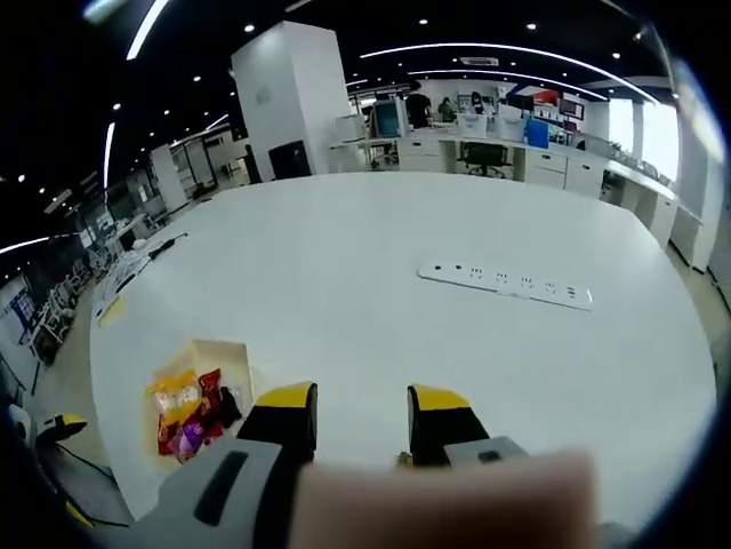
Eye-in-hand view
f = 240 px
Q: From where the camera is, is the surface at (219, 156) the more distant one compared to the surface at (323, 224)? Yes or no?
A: Yes
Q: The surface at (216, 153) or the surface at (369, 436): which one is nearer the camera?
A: The surface at (369, 436)
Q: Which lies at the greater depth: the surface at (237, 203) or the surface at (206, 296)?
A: The surface at (237, 203)
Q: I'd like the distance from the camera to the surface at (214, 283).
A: About 45.6 cm
